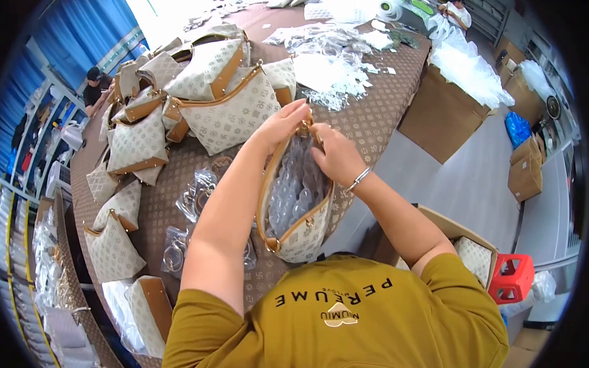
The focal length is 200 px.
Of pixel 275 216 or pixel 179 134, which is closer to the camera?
pixel 275 216

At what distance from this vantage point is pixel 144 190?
25.88 inches

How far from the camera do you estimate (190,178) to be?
663 mm

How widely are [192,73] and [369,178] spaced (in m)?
0.629

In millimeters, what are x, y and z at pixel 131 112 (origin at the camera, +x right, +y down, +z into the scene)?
(-630, -286, 536)

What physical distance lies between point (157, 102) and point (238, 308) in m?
0.777

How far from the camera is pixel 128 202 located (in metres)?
0.549

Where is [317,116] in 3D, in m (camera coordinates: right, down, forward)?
(0.082, -0.239, 0.671)

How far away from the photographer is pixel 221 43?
0.579 metres

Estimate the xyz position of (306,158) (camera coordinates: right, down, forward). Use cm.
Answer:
(2.4, -5.1, 39.3)

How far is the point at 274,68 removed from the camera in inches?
24.95

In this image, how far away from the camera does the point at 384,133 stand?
2.004ft

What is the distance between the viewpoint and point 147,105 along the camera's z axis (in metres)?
0.567

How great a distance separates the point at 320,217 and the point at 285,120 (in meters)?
0.188

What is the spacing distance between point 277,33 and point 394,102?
2.673 ft

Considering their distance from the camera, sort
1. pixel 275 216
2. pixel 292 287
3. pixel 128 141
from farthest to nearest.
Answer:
pixel 128 141, pixel 275 216, pixel 292 287

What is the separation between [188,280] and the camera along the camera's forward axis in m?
0.200

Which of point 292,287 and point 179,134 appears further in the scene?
point 179,134

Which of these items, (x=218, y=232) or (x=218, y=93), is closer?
(x=218, y=232)

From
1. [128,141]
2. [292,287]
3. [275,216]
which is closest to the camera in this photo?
[292,287]

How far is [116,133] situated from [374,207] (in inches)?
36.46

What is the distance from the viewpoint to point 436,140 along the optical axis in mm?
1165

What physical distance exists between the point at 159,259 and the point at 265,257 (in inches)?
15.85
